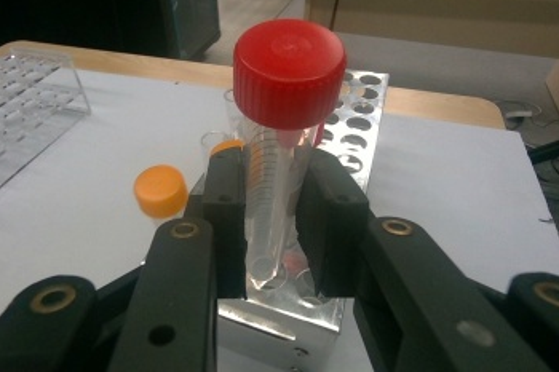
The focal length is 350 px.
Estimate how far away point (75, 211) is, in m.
0.30
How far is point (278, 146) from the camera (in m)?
0.07
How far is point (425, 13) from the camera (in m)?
1.26
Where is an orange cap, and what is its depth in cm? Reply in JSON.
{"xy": [160, 189], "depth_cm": 14.0}
